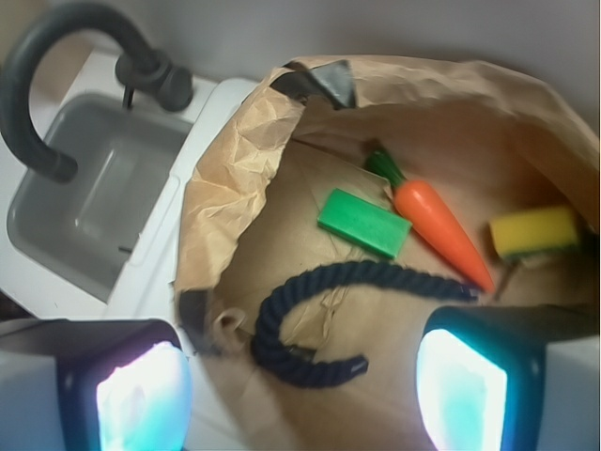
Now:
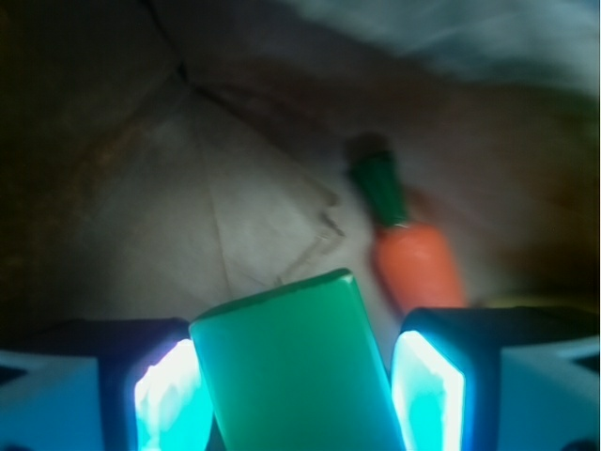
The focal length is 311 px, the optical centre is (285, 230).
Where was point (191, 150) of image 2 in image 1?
[296, 173]
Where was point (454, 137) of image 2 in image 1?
[441, 133]
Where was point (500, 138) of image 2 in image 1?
[463, 128]
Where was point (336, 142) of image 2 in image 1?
[378, 151]
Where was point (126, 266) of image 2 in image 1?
[272, 242]
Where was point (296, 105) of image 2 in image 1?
[351, 136]
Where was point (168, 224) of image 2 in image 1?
[292, 215]
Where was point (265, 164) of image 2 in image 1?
[339, 172]
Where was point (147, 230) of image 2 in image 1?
[281, 220]
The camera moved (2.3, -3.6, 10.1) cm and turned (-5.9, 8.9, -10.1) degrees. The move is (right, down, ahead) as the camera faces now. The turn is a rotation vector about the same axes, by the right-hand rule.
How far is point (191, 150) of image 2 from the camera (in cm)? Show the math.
In image 1: (296, 173)
Lens distortion: small
With the camera's turn undone = (296, 173) rotated by (5.9, -8.9, 10.1) degrees = (260, 138)
Parallax in x = 260 - 191 = 69 px
Pixels from centre = 260 - 285 = -25 px
Depth = (focal length * move right - pixels from centre * move ahead) / parallax = (311 * 2.3 - (-25) * 10.1) / 69 = (715.3 - (-252.5)) / 69 = 967.8 / 69 = 14.0 cm
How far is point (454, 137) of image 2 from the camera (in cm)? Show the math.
In image 1: (441, 133)
Lens distortion: small
With the camera's turn undone = (441, 133) rotated by (5.9, -8.9, 10.1) degrees = (405, 129)
Parallax in x = 405 - 454 = -49 px
Pixels from centre = 405 - 285 = 120 px
Depth = (focal length * move right - pixels from centre * move ahead) / parallax = (311 * 2.3 - 120 * 10.1) / (-49) = (715.3 - 1212) / (-49) = -496.7 / (-49) = 10.1 cm
